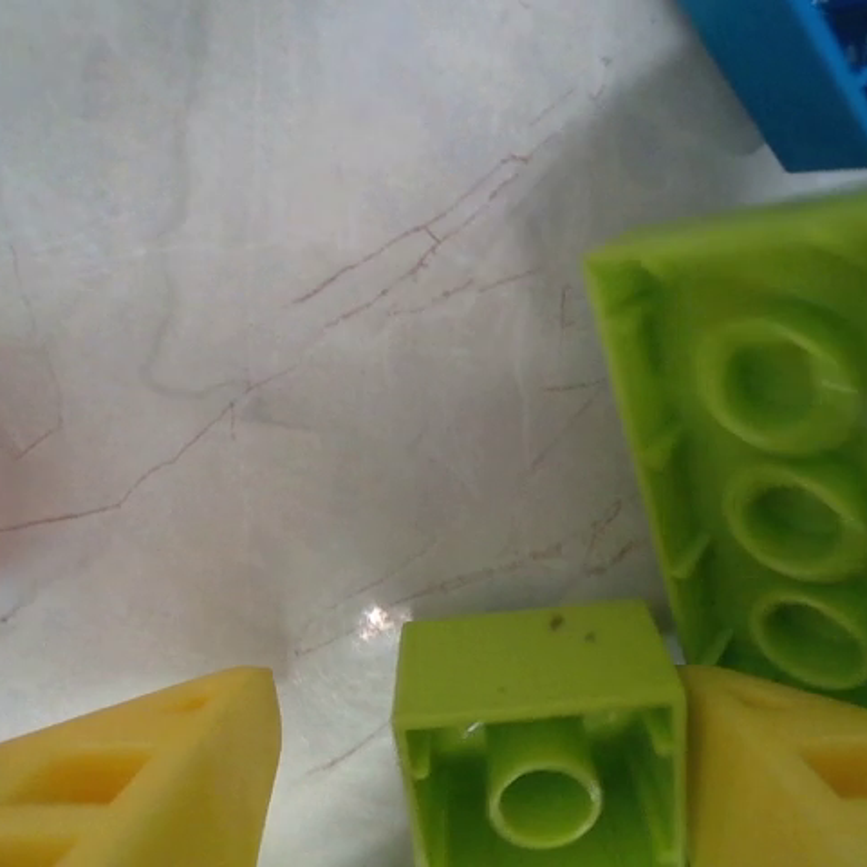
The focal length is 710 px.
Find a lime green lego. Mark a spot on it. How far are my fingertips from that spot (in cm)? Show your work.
Where the fingertips would meet: pixel (470, 704), depth ≈ 9.3 cm
Lime green lego: pixel (540, 721), depth ≈ 8.1 cm
Ahead = object depth − fingertip depth = 8.1 − 9.3 = -1.2 cm
Right of the fingertips ≈ 0.8 cm
Down from the fingertips ≈ -0.2 cm
Total distance = √(ahead² + right² + down²) = √((-1.2)² + 0.8² + (-0.2)²) = 1.5 cm
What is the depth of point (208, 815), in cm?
6.8
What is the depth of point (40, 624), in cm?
9.7
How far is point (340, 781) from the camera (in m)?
0.107
